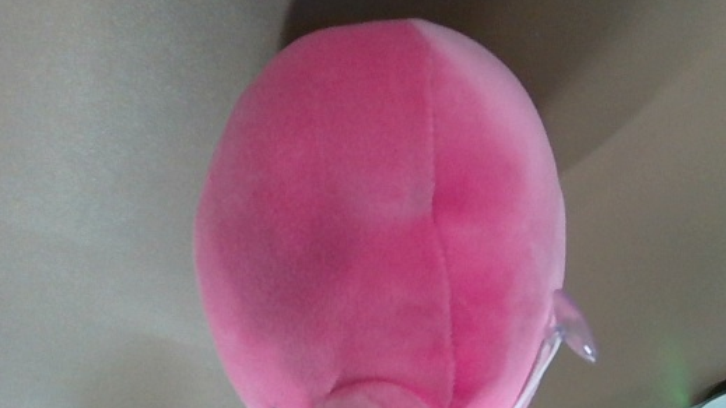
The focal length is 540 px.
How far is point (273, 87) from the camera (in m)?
0.158
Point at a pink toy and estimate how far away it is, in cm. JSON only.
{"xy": [381, 214], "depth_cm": 14.2}
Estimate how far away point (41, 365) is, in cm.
43.8
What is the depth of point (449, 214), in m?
0.142
